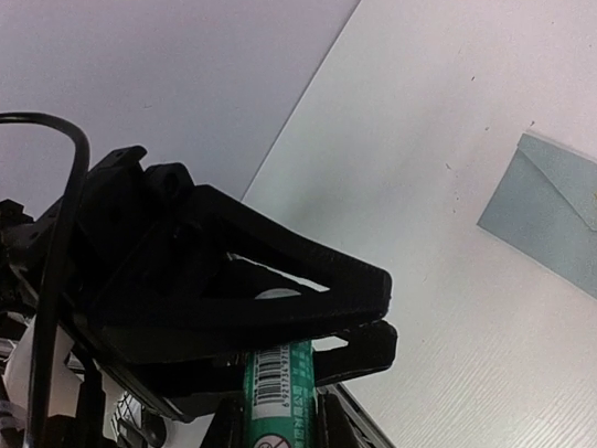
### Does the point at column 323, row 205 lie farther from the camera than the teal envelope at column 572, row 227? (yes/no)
Yes.

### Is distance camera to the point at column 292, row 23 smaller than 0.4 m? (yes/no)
No.

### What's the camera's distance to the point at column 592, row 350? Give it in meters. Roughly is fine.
About 0.25 m from the camera.

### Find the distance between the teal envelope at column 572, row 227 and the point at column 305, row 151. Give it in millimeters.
400 mm

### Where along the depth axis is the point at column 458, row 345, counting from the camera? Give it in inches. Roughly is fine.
It's about 13 in away.

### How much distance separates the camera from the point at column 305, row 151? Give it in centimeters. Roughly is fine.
I'd say 58 cm.

